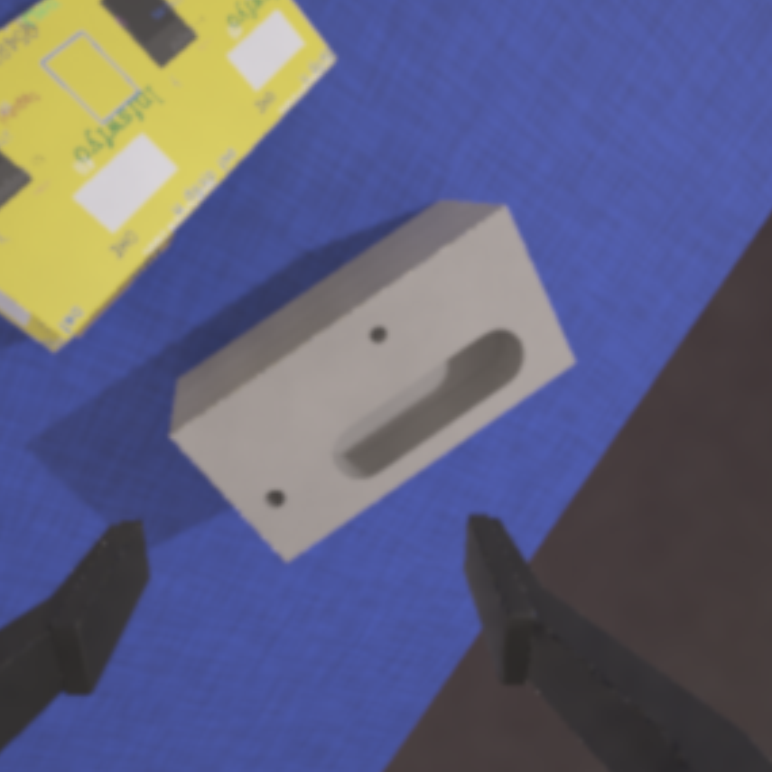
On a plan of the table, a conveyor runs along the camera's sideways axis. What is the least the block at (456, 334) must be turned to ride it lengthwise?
31 degrees
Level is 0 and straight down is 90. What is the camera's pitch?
63 degrees
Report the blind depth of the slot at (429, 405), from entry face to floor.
2.4 centimeters
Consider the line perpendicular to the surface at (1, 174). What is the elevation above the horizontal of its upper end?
62 degrees
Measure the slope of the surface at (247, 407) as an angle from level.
1 degree
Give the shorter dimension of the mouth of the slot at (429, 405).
2.7 centimeters
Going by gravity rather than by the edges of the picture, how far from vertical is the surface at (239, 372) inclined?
1 degree
